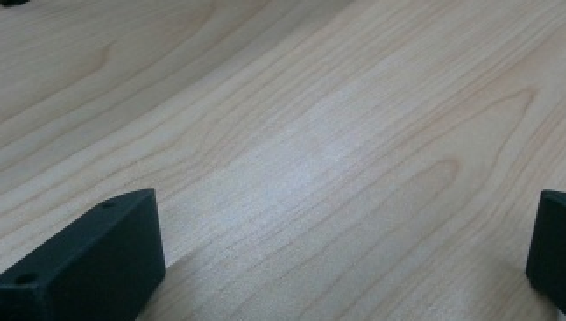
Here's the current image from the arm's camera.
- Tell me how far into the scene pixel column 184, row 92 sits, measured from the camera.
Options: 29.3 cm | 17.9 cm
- 17.9 cm
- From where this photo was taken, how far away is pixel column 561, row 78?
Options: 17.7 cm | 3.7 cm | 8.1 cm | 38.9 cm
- 17.7 cm
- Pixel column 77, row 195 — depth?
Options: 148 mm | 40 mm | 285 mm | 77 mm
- 148 mm
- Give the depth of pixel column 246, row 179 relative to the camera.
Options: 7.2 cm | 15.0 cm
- 15.0 cm
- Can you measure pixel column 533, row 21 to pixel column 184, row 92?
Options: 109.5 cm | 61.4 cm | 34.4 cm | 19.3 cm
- 19.3 cm
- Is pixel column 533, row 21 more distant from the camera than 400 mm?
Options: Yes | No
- No
